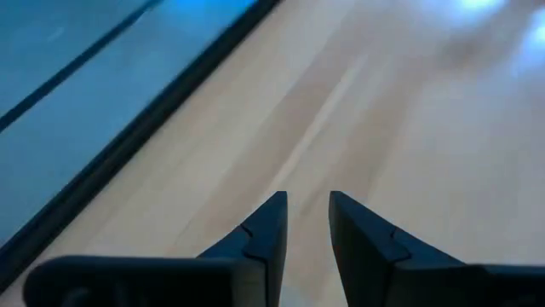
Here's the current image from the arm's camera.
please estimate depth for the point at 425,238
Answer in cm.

Roughly 26.4 cm.

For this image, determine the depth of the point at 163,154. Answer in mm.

I'd estimate 298 mm.

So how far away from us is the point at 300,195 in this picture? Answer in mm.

It's about 280 mm away.

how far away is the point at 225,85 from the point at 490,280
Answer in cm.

About 33.6 cm, straight-line.

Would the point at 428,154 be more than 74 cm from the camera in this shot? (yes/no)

no

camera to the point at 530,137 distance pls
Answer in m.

The point at 530,137 sits about 0.317 m away.

